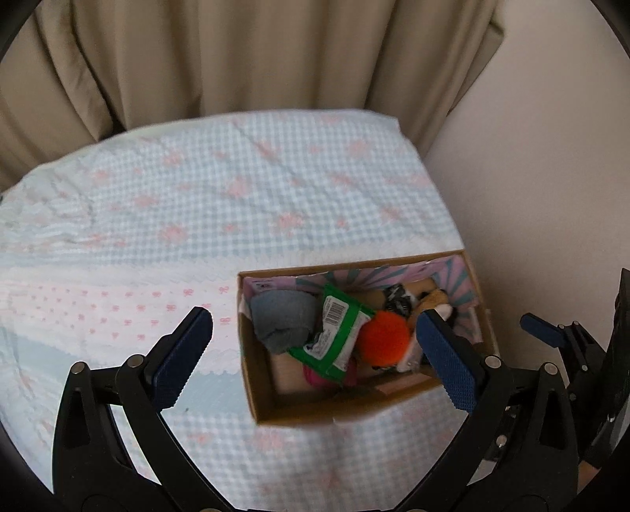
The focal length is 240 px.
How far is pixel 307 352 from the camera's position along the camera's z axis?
0.255 meters

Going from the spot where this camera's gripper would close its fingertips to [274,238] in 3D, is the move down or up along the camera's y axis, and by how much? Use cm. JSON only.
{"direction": "up", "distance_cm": 4.5}

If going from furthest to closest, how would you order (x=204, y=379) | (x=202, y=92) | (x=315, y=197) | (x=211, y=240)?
(x=202, y=92)
(x=315, y=197)
(x=211, y=240)
(x=204, y=379)

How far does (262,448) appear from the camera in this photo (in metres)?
0.235

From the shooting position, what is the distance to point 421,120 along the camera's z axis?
0.633 metres

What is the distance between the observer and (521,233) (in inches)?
15.49

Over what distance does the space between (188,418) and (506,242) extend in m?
0.703

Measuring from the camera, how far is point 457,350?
74 mm

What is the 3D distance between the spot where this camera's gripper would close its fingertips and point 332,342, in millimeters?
146

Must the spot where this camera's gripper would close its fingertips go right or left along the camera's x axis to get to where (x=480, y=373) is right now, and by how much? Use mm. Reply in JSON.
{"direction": "right", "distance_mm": 57}

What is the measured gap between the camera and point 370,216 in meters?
0.430

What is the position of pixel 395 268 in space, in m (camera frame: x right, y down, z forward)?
(0.107, 0.031, 0.305)

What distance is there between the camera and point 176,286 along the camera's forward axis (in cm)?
33.3

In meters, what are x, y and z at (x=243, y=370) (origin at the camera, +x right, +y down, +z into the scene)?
(-0.067, 0.120, 0.205)

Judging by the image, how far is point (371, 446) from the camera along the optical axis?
24.6cm

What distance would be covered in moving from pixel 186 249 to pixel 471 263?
0.670 metres

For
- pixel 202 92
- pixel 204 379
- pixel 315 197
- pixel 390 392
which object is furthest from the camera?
pixel 202 92

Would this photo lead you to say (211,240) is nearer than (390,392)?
No

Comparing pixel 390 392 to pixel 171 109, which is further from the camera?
pixel 171 109

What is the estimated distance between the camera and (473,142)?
49.9cm

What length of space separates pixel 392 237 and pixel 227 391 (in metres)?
0.364

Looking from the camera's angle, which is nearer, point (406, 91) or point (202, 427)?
point (202, 427)

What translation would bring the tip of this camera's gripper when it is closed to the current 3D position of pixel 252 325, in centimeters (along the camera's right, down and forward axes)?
(-7.2, 6.0, 13.9)

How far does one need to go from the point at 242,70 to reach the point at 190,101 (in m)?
0.170

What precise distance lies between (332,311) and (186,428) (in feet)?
0.896

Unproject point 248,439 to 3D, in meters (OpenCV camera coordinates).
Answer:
(-0.089, 0.262, 0.241)

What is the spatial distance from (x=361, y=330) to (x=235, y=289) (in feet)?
0.629
